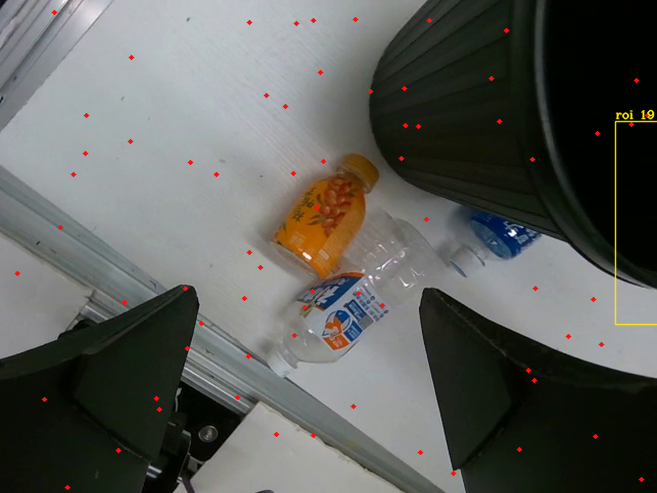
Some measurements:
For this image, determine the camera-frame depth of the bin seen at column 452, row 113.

234 mm

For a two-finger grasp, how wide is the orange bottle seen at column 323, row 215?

61 mm

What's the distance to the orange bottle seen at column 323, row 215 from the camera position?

355 mm

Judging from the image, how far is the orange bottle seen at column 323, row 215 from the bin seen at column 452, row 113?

150 mm

